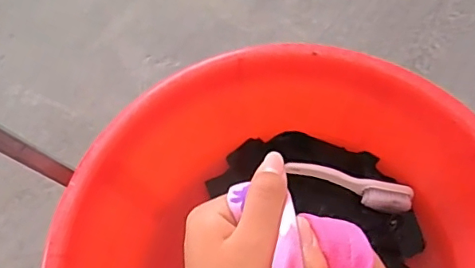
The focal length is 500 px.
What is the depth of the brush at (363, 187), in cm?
72.4
